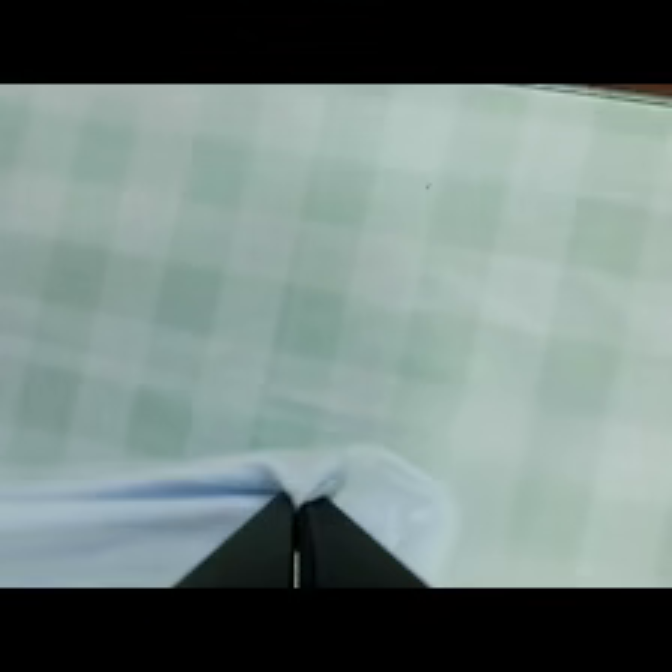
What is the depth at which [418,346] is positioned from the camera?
1.330 feet

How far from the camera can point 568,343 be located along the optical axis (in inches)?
15.24

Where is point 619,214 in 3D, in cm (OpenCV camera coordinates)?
(18.1, -8.8, 38.2)

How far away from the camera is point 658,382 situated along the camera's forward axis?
378 millimetres

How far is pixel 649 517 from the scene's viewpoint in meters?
0.38

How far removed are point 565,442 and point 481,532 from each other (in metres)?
0.07

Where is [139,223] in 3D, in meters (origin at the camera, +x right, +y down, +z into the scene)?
(-0.097, -0.096, 0.438)

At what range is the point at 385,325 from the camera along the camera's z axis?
1.343 feet

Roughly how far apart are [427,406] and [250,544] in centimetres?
26.9

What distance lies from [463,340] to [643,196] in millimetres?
123

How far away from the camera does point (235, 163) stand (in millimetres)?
427

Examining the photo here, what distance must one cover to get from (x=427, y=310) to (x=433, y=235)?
4.4 cm

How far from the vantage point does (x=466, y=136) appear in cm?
39.8

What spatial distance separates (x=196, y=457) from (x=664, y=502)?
0.27 m

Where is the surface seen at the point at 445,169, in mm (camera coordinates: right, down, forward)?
(89, -119, 400)

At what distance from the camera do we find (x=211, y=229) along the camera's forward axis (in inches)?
16.91

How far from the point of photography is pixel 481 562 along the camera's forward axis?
396 millimetres

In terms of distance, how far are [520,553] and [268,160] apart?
0.907 ft
